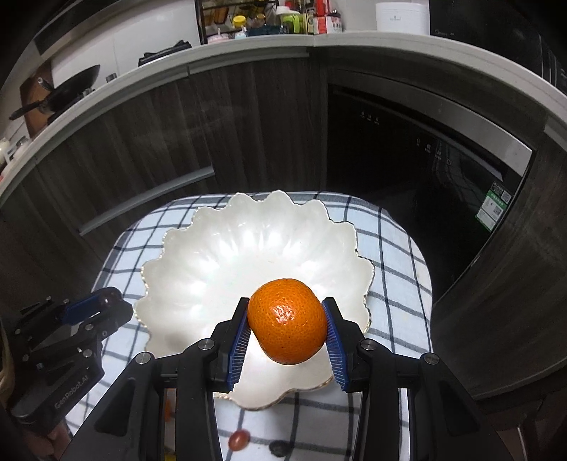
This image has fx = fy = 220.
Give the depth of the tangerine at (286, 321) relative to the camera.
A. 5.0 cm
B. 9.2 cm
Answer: B.
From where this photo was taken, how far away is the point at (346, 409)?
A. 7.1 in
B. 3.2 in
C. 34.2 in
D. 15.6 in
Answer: A.
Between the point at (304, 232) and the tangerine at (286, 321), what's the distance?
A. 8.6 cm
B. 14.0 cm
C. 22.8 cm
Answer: C.
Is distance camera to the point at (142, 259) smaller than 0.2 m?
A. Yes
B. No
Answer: B.
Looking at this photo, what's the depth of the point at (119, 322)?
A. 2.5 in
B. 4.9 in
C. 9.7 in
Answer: B.
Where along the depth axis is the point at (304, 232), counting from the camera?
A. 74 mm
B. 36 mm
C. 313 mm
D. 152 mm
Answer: C.
